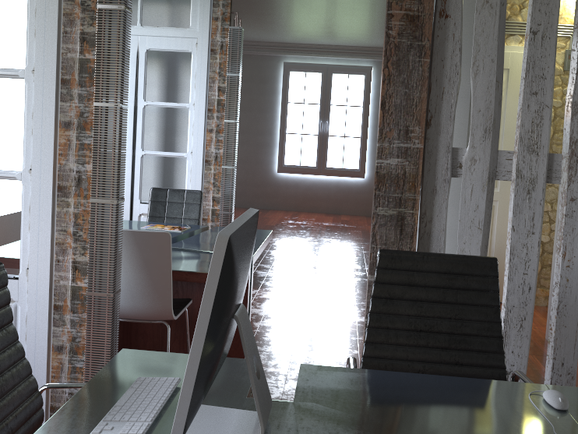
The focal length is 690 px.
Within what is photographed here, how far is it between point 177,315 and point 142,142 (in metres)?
2.86

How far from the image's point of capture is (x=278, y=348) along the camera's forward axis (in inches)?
180

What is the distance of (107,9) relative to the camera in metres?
2.77

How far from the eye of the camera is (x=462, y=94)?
9.62 ft

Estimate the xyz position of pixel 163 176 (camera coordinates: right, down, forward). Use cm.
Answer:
(-116, -38, 640)

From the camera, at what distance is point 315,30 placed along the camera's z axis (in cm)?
1049

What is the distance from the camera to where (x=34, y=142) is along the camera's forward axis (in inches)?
114

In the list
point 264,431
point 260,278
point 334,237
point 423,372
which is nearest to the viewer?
point 264,431

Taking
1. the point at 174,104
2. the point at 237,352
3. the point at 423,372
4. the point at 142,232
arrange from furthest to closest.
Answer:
the point at 174,104 → the point at 237,352 → the point at 142,232 → the point at 423,372

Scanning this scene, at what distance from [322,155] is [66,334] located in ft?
31.6

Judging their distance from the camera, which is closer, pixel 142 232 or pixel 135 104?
pixel 142 232

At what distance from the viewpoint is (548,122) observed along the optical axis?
2.66m

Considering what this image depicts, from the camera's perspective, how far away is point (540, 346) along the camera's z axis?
16.4 ft

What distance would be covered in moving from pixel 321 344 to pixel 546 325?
2041 mm

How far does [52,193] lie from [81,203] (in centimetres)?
14

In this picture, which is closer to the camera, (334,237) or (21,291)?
(21,291)

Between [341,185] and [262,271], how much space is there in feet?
18.7

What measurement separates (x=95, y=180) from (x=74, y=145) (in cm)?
17

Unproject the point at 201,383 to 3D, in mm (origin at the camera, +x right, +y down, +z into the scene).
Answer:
(-174, 330, 1381)

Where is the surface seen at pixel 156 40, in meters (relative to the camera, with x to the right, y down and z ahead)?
(-1.14, -1.52, 5.91)

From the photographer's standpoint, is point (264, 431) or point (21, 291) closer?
point (264, 431)

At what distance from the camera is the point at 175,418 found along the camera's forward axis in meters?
1.35

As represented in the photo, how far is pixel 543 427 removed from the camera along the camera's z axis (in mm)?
1714
